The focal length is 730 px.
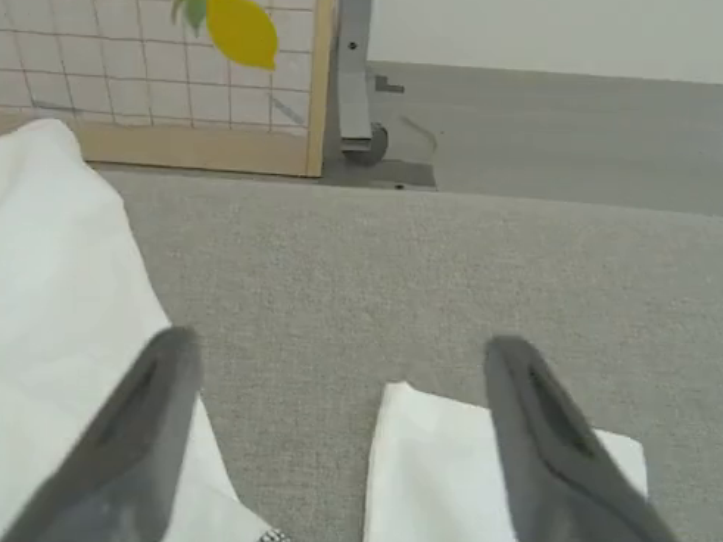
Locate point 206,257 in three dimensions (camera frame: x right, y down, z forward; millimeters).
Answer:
(-71, -6, 327)

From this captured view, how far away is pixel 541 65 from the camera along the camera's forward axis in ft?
3.467

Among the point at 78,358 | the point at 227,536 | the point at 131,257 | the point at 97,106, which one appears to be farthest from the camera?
the point at 97,106

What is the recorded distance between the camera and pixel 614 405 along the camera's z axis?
0.292 m

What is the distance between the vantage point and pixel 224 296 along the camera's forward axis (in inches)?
12.09

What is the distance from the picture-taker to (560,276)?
0.345 metres

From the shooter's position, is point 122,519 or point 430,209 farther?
point 430,209

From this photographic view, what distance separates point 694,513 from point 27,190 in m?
0.304

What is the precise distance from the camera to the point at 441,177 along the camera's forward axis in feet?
3.285

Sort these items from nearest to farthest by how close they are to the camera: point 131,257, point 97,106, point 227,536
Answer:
point 227,536, point 131,257, point 97,106

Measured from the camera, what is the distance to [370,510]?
233 mm

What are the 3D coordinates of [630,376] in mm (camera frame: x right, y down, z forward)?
(111, 44, 307)

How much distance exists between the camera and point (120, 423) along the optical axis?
0.283 ft

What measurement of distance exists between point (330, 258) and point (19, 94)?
2.315 ft

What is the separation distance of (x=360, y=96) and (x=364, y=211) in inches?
25.21

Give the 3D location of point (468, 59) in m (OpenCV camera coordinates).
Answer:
(0.152, -0.300, 1.046)

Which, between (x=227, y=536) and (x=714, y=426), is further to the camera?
(x=714, y=426)

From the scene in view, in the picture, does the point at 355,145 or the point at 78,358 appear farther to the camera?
the point at 355,145

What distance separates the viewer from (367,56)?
103.3 centimetres

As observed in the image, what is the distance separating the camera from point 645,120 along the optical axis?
1.134m

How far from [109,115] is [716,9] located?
2.676ft

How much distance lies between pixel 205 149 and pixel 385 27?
306 millimetres

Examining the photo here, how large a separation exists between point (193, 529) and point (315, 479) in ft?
0.145
